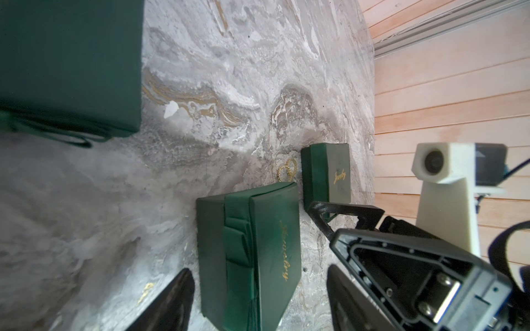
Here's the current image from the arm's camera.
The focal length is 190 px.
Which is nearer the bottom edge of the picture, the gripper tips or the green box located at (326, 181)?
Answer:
the gripper tips
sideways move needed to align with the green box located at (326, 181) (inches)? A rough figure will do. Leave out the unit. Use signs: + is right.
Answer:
3
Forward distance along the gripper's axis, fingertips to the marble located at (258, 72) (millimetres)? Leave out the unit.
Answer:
138
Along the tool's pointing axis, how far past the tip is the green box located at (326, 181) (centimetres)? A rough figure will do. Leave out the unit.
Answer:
12
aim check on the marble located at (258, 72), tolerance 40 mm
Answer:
nope
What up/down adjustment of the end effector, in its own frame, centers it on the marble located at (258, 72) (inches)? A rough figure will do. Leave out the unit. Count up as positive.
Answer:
3
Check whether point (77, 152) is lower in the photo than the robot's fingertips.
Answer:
nope
